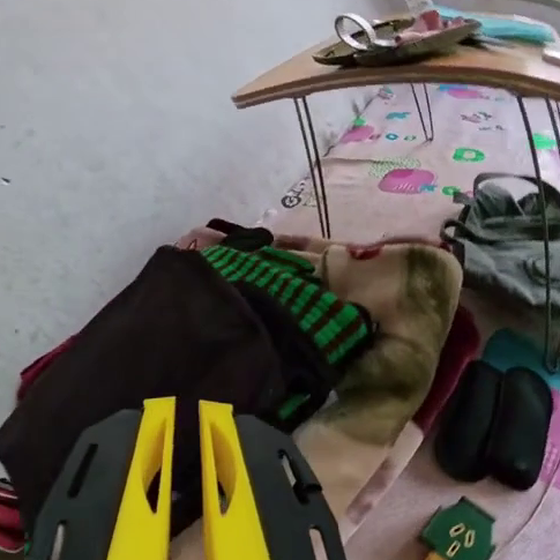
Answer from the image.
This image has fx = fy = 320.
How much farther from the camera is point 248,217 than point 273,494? About 38.6 in.
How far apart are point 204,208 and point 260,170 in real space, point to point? About 9.7 in.
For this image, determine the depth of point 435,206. About 33.1 in.
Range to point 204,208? About 36.2 in.
